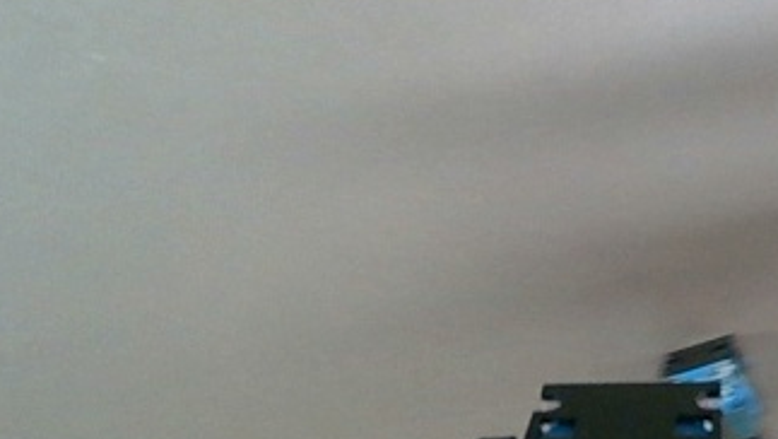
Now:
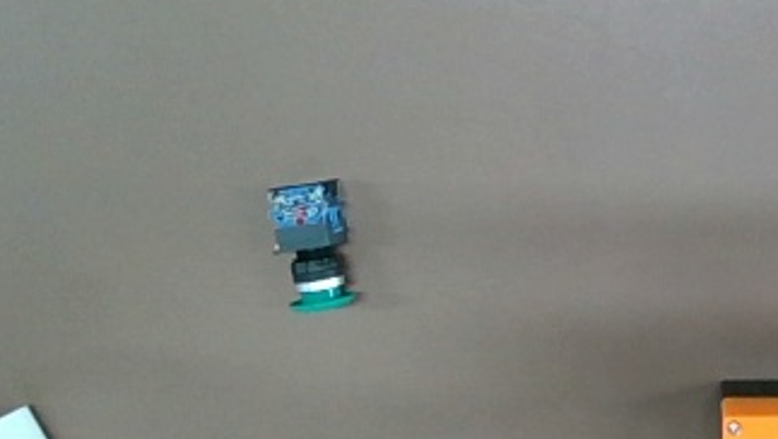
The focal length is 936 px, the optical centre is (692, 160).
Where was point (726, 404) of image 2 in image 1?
out of view
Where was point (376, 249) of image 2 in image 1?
out of view
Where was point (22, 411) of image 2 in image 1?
out of view
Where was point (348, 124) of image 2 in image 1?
[735, 261]
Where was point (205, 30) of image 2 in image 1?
[522, 169]
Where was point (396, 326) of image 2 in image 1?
out of view
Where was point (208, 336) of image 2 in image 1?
out of view
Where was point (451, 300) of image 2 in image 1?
out of view
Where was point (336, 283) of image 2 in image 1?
out of view
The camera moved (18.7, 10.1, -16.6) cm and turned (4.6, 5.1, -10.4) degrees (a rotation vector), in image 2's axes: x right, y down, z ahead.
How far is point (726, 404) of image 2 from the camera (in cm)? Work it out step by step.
Same point in image 1: out of view, so can't triangulate
Estimated depth ~ 56.8 cm
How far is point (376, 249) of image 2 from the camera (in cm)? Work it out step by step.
Same point in image 1: out of view, so can't triangulate
Estimated depth ~ 59.3 cm
